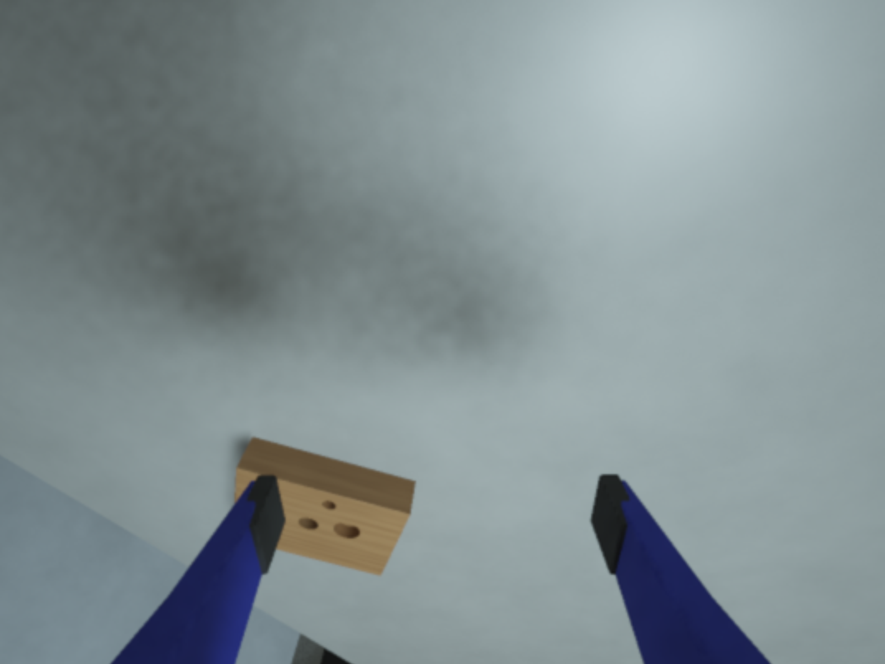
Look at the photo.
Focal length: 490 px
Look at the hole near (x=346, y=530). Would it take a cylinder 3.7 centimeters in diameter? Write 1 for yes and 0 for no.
0
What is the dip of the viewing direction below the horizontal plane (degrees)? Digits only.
54
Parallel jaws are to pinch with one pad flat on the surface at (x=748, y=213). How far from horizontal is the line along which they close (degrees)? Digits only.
90
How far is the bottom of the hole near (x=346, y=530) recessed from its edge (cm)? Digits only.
0.9
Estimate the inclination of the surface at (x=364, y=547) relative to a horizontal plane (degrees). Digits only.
0
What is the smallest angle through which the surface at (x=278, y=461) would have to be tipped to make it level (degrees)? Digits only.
90
